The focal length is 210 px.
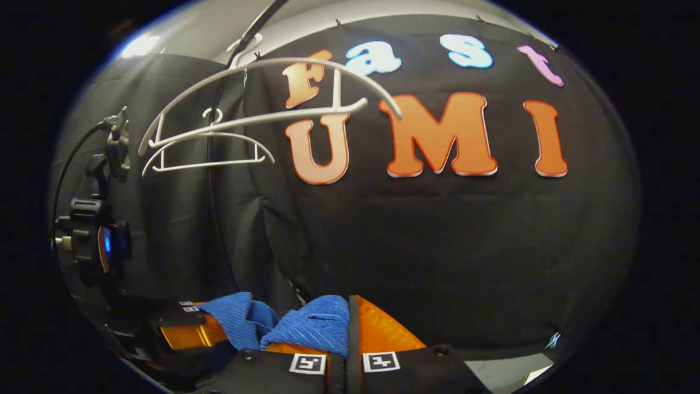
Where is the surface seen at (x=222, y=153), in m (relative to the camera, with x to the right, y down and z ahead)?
(-0.595, -0.247, 0.796)

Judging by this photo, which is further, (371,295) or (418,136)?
(371,295)

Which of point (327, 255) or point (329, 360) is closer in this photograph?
point (329, 360)

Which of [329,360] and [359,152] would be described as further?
[359,152]

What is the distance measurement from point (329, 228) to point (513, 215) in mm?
740

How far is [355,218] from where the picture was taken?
78.9 cm

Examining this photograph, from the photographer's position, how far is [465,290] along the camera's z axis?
0.618 meters

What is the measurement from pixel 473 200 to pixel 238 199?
1057 mm

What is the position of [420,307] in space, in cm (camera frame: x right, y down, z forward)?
(31.1, 52.7, 70.4)

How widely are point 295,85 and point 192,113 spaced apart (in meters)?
0.540

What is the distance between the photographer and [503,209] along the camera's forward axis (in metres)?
0.538

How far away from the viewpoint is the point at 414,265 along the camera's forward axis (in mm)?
702

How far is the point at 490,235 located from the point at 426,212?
260 mm

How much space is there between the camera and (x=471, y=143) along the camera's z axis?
0.557 m

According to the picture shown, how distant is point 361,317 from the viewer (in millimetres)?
104

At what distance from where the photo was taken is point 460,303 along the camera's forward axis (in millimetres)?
627

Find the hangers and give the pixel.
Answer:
(214, 137)

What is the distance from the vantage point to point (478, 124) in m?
0.537
